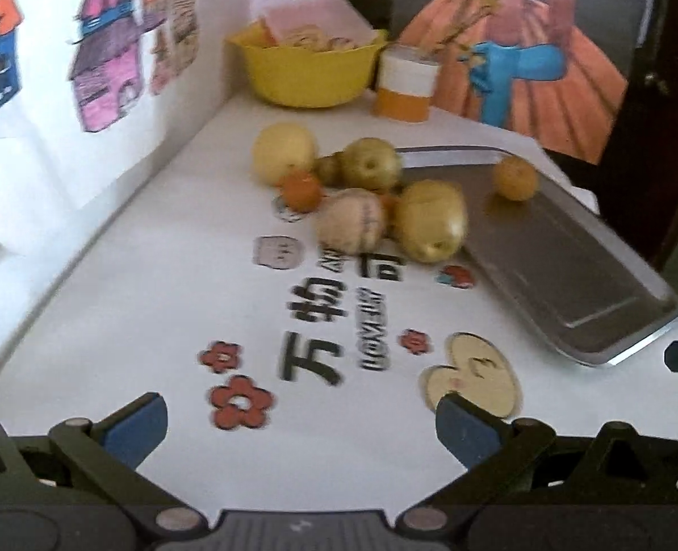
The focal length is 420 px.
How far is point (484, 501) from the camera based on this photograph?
0.063 metres

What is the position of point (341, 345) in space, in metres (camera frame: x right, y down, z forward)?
(0.002, 0.038, 0.226)

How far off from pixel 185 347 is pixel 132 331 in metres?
0.033

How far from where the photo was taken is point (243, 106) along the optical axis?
52.0 cm

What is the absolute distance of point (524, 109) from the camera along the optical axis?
0.849 meters

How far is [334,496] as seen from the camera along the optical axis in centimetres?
15.8

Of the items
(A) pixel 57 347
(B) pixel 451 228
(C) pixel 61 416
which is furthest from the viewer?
(B) pixel 451 228

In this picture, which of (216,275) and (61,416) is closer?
(61,416)

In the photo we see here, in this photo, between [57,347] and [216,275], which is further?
[216,275]

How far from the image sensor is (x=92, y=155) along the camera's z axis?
8.97 inches

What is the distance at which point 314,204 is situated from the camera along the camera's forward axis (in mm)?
322

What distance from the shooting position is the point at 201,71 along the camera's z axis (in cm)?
41.1

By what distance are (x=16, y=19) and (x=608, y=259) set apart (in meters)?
0.480

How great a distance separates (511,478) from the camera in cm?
7.0

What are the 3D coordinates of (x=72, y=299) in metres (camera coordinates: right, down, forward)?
(-0.158, 0.013, 0.215)

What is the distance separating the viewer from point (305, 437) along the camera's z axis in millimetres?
179

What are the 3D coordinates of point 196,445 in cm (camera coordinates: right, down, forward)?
(-6.1, 7.4, 16.5)

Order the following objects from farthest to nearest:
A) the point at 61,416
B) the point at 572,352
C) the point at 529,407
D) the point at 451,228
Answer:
the point at 451,228 → the point at 572,352 → the point at 529,407 → the point at 61,416

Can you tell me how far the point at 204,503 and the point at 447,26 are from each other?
91.1 cm

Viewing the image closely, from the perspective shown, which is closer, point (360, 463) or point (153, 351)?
point (360, 463)

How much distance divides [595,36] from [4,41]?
1.038 meters

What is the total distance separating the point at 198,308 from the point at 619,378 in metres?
0.278

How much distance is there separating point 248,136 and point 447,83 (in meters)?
0.585
